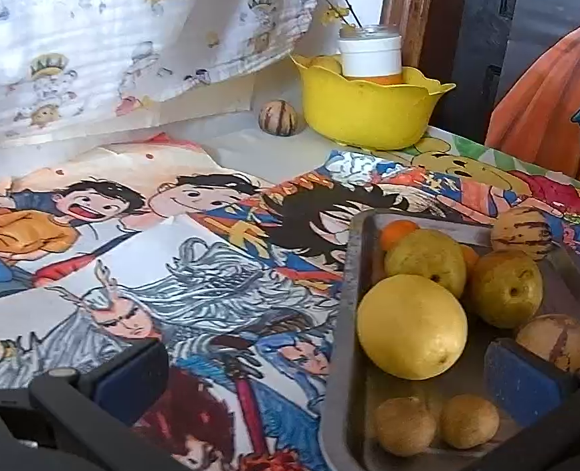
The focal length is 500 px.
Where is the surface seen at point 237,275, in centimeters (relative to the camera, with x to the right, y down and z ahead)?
(-3.5, 2.7, 32.7)

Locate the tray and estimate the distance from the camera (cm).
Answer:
(348, 360), 25.0 cm

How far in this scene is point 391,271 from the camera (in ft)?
1.015

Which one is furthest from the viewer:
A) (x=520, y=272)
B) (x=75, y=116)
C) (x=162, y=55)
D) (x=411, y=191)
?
(x=411, y=191)

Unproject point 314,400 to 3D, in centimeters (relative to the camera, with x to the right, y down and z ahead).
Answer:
(1.1, 8.0, 23.3)

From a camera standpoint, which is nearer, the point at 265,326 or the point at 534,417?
the point at 534,417

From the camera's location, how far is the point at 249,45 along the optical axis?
559 mm

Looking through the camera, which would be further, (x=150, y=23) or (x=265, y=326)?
(x=150, y=23)

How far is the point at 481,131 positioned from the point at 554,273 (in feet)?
2.015

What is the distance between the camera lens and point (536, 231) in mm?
364

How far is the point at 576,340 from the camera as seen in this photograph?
238mm

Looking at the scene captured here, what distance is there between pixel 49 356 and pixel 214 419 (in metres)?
0.092

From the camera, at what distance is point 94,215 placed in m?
0.382

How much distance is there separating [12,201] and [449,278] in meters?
0.345

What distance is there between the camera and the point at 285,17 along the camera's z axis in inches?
23.43

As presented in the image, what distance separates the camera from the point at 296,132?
2.190ft

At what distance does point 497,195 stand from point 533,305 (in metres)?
0.223

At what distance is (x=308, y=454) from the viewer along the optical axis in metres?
0.205
